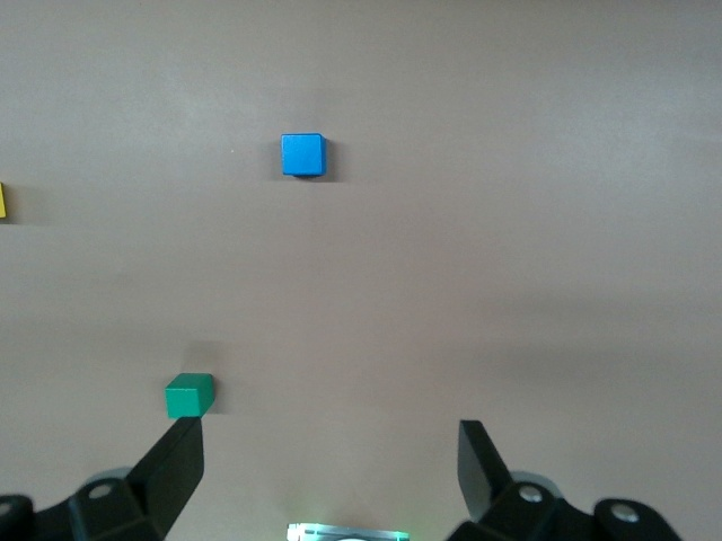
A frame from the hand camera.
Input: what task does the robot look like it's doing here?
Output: Probably picking up or sorting cubes
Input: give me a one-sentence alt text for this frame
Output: Two black gripper fingers reach over a plain grey-beige surface with a few small colored cubes on it.
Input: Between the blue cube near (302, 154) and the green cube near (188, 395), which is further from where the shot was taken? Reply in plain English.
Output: Of the green cube near (188, 395) and the blue cube near (302, 154), the camera is farther from the green cube.
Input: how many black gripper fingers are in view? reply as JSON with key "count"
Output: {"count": 2}
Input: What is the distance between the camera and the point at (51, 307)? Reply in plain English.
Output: From the viewpoint of this photo, the point at (51, 307) is 0.648 meters away.
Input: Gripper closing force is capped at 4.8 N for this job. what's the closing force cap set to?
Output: 4.8 N
